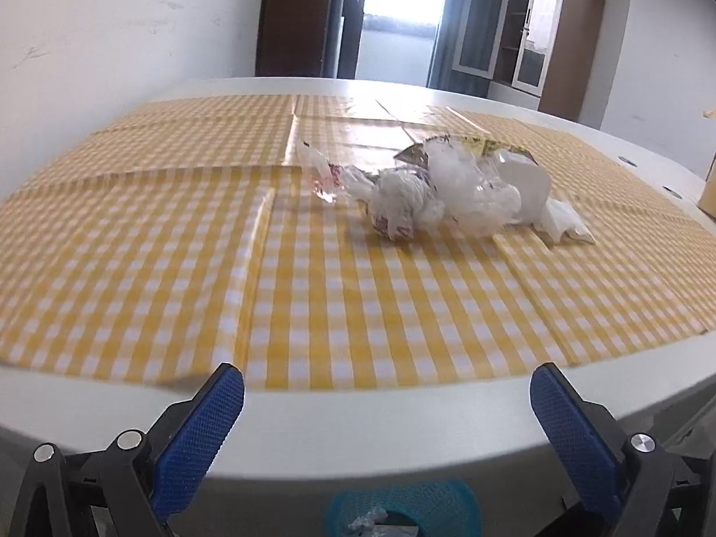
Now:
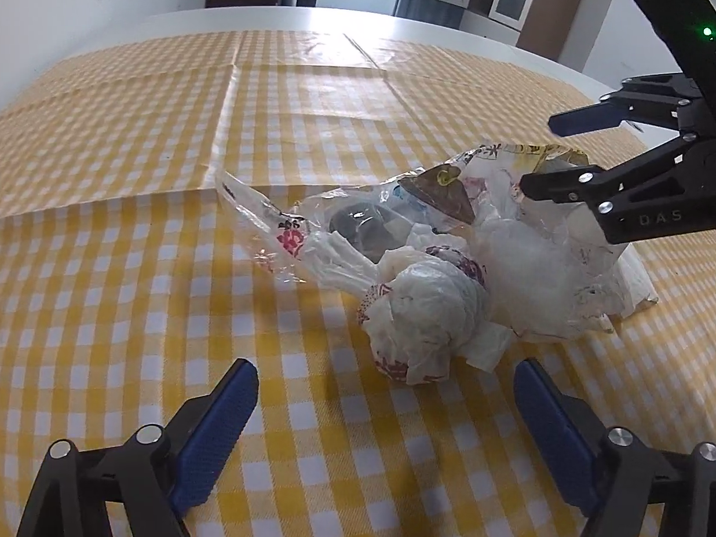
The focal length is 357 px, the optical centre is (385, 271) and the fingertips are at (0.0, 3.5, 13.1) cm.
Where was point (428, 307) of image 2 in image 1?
[396, 186]
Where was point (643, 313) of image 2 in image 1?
[579, 246]
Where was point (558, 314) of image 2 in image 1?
[468, 197]
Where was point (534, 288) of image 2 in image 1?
[453, 185]
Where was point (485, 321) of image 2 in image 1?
[430, 200]
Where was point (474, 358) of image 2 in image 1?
[423, 220]
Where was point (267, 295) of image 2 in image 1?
[318, 207]
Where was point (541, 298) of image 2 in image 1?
[457, 189]
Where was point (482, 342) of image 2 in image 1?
[428, 210]
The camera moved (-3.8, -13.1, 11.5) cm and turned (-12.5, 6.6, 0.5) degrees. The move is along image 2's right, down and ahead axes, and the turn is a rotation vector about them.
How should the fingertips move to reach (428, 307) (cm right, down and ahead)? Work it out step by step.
Same point in image 1: (396, 186)
Lens distortion: small
Without the rotation = (396, 186) rotated by (12.5, -6.6, -0.5) degrees = (353, 97)
Disparity in y = 97 - 307 = -210 px
Pixels from centre = 97 - 271 = -174 px
Depth = (focal length * move down - pixels from centre * move ahead) / disparity = (357 * (-13.1) - (-174) * 11.5) / (-210) = (-4676.7 - (-2001)) / (-210) = -2675.7 / (-210) = 12.7 cm
Right of the camera = (x - centre x) * depth / focal length = (428 - 385) * 12.7 / 357 = 1.5 cm
Down from the camera = (y - centre y) * depth / focal length = (307 - 271) * 12.7 / 357 = 1.3 cm
Offset = (right, down, depth) - fingertips = (1.5, 1.3, 12.7) - (0.0, 3.5, 13.1) = (1.5, -2.2, -0.4) cm
Between the fingers? no
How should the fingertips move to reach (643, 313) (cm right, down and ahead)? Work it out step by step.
Same point in image 1: (579, 246)
Lens distortion: too large to triangulate
Depth ≈ 21.7 cm
Right of the camera ≈ 19.6 cm
Down from the camera ≈ 3.2 cm
Offset = (right, down, depth) - fingertips = (19.6, 3.2, 21.7) - (0.0, 3.5, 13.1) = (19.6, -0.3, 8.6) cm
Between the fingers? no
